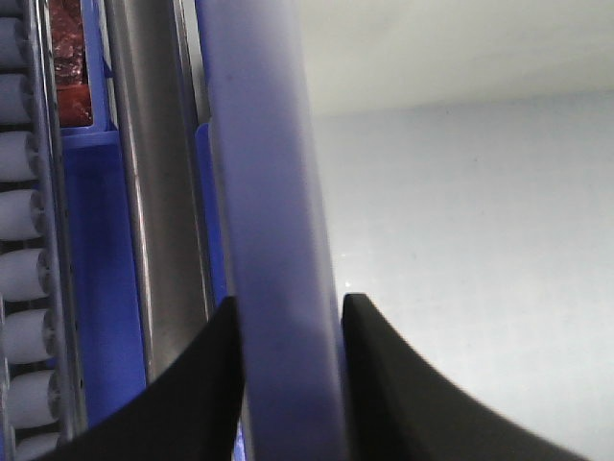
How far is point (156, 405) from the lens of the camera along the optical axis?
7.2cm

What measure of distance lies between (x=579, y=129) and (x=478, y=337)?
15.2 cm

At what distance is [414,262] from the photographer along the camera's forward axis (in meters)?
0.296

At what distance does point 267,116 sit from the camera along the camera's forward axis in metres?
0.085

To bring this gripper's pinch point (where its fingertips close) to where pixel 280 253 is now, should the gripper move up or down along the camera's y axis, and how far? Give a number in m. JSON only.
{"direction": "up", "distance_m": 0.023}

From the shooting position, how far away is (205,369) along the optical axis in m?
0.083

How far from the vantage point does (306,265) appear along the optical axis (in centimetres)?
8.3

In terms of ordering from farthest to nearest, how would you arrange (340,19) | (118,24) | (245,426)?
1. (118,24)
2. (340,19)
3. (245,426)

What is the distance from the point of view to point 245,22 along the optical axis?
8.7 centimetres

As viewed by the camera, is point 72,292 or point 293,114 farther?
point 72,292

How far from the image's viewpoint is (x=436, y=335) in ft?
0.954

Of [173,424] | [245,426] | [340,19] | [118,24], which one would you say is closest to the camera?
[173,424]

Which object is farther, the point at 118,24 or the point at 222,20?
the point at 118,24

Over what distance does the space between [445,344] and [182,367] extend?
241 millimetres

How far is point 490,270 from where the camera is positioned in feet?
0.988

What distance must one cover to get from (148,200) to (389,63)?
0.143 m

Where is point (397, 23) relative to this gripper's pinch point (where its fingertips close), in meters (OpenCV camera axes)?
(0.042, -0.108, 0.079)

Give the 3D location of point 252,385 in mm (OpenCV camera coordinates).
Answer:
(-8, 30, 81)

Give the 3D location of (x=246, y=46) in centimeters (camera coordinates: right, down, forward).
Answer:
(-0.9, -3.0, 8.6)

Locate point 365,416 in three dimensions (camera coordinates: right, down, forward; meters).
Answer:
(0.013, 0.040, 0.093)

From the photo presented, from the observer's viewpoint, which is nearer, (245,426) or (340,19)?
(245,426)

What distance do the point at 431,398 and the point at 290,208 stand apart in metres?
0.038

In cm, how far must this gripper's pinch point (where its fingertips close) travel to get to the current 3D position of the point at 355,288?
17.3

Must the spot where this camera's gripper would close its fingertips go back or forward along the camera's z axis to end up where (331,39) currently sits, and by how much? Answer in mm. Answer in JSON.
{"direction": "forward", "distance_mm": 86}

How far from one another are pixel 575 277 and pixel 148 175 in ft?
0.890

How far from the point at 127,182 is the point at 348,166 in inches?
5.10

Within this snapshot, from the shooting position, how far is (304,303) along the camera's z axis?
8.2 centimetres
